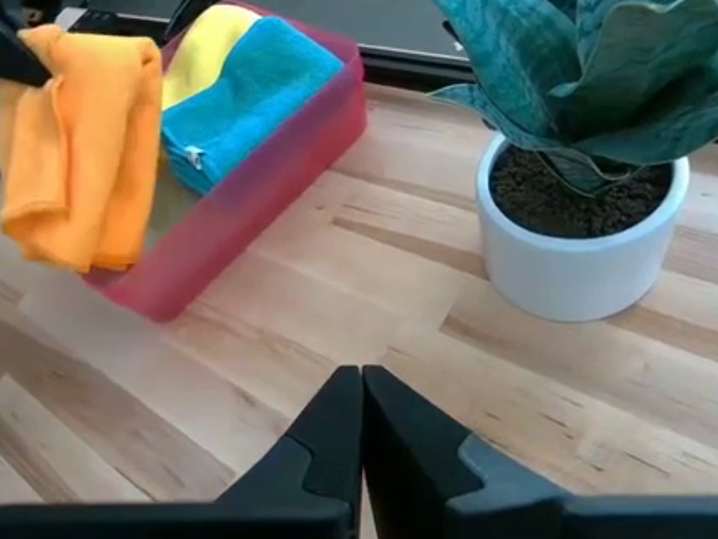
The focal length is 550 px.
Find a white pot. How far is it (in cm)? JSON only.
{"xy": [574, 279], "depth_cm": 27.3}
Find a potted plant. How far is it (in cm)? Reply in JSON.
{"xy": [618, 76], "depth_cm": 17.2}
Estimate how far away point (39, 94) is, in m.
0.330
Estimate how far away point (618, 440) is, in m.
0.271
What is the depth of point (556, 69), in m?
0.238
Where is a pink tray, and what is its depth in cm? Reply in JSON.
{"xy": [193, 252], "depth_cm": 38.6}
